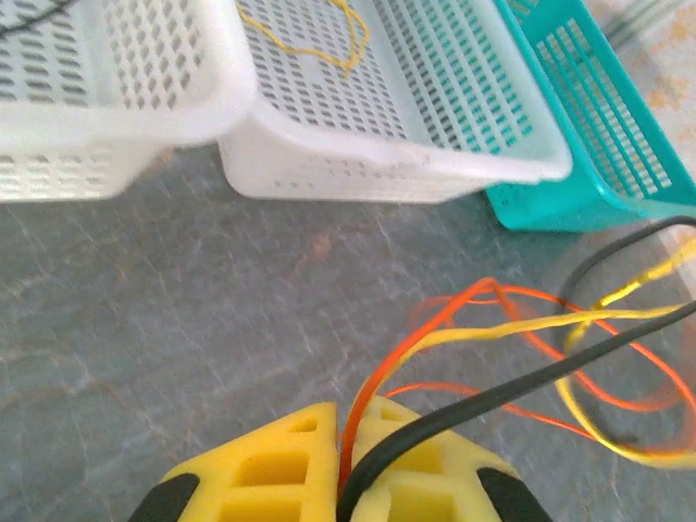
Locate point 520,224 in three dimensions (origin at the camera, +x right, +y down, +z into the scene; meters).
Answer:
(0.163, -0.034, 0.392)

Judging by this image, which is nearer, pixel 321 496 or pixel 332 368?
pixel 321 496

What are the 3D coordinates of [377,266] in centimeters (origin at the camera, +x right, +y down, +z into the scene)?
(2.6, 0.4, 31.2)

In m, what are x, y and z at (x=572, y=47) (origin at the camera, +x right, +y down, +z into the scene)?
(0.295, -0.276, 0.544)

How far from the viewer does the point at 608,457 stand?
0.358m

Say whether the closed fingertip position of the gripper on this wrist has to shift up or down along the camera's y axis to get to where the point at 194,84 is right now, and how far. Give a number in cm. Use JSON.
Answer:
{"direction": "up", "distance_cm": 10.9}

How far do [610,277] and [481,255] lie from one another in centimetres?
22.3

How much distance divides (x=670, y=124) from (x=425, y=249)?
0.556 meters

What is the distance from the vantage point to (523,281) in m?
0.400

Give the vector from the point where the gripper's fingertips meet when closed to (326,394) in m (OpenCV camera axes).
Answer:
(-0.011, 0.042, 0.156)

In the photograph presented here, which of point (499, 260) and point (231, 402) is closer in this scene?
point (231, 402)

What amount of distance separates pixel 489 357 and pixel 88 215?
28.9 centimetres

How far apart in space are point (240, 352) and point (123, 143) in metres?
0.134

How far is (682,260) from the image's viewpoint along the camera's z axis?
630 mm

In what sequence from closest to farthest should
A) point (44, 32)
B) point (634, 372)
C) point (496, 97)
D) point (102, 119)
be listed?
point (102, 119) < point (44, 32) < point (496, 97) < point (634, 372)

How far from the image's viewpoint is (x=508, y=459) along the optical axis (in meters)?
0.300

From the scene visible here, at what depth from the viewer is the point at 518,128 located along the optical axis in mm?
332

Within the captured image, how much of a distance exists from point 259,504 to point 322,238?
24.2cm

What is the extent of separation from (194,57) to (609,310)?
1.519 feet

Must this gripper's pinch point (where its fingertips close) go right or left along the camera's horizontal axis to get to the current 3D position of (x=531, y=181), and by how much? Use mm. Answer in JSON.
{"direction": "right", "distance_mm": 118}

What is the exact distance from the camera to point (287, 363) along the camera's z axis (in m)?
0.244

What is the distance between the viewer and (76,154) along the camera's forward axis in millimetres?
152

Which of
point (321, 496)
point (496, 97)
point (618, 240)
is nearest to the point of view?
point (321, 496)

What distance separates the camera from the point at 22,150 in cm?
11.8

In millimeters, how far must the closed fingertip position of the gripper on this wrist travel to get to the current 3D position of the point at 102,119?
112

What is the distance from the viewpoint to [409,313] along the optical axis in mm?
309
